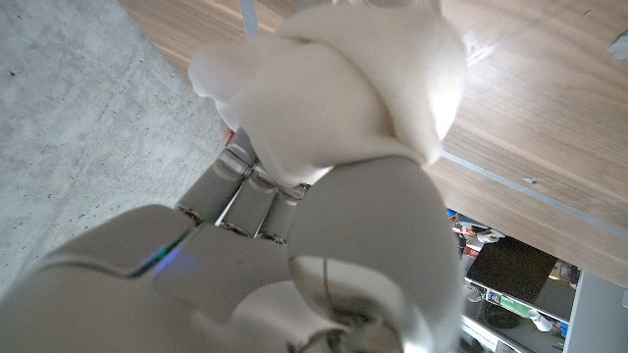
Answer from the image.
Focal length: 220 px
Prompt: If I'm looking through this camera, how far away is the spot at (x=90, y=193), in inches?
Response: Its depth is about 16 inches.

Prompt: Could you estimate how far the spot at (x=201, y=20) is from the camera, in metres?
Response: 0.28 metres, roughly.

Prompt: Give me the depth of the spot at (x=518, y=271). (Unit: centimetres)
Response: About 77 centimetres from the camera.

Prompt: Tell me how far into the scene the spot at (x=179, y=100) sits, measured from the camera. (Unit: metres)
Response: It's about 0.54 metres away.

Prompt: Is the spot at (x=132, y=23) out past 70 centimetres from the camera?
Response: no

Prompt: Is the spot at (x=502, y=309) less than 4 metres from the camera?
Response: yes

